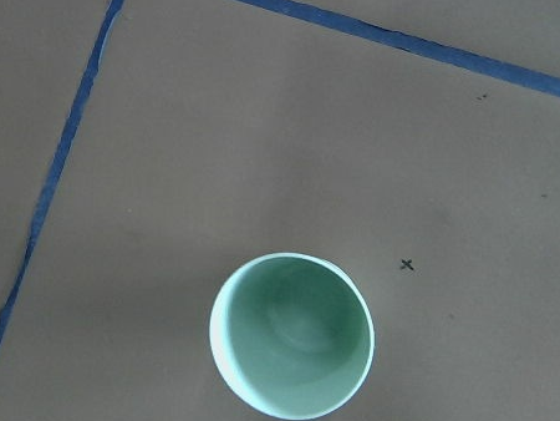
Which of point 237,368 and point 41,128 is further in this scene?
point 41,128

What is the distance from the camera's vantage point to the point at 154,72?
369mm

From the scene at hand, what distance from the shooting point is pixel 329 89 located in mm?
349

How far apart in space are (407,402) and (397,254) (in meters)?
0.085

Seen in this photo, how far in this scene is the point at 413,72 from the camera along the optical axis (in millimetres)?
340

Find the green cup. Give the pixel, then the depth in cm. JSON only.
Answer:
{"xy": [294, 336], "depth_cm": 35.1}

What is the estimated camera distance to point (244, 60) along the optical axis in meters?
0.358

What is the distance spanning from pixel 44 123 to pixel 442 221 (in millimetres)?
267

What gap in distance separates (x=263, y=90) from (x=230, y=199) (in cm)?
7.2

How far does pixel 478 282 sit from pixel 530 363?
0.051 metres

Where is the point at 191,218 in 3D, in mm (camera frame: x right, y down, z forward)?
(-57, 5, 366)

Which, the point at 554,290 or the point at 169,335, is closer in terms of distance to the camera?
the point at 554,290

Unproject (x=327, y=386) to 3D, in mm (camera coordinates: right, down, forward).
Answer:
(24, 88, 297)

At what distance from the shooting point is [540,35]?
32.8 cm

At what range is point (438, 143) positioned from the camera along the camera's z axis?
1.111ft

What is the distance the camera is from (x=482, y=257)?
33.5 centimetres

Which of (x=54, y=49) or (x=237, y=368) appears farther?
(x=54, y=49)

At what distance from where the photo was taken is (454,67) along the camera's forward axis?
336 millimetres
